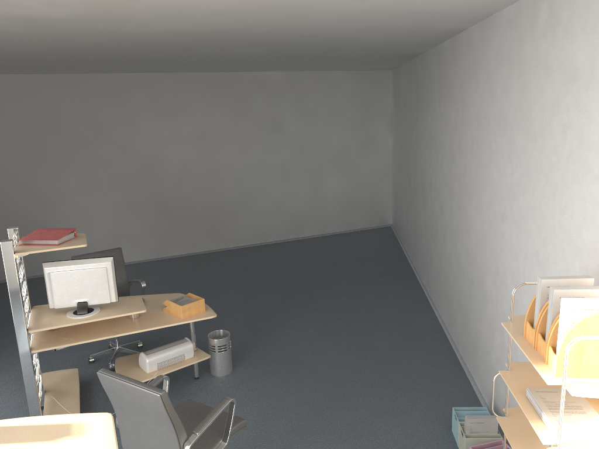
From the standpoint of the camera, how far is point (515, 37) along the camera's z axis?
131 inches

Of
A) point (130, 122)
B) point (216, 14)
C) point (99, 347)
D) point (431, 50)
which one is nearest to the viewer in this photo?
point (216, 14)

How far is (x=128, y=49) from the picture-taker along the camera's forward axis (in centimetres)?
495

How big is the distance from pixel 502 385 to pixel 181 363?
8.47ft

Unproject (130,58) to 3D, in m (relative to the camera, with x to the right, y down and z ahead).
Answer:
(-1.89, -1.86, 5.82)

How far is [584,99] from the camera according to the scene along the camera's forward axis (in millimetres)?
2437

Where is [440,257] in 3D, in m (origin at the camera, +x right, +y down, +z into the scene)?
(1.58, 0.37, 5.81)

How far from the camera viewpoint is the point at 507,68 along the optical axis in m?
3.48

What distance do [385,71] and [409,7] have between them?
6.57 meters

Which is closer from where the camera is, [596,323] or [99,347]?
[596,323]

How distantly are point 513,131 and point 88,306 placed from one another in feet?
11.2

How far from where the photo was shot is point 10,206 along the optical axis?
7612 millimetres

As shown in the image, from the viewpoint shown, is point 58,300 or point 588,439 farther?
point 58,300

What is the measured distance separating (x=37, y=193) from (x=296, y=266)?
4029 millimetres

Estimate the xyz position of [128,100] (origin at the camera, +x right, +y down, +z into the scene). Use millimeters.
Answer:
(-2632, -1903, 7981)

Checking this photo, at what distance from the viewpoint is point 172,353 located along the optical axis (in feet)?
14.4

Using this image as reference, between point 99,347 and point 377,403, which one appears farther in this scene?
point 99,347

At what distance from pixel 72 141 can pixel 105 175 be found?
0.68 meters

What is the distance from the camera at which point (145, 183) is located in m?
8.32

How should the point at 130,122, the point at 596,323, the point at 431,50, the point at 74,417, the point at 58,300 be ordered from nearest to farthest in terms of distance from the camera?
1. the point at 74,417
2. the point at 596,323
3. the point at 58,300
4. the point at 431,50
5. the point at 130,122

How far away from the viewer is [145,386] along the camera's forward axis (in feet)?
8.63

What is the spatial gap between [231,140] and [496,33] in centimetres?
567

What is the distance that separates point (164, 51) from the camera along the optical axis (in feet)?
17.3
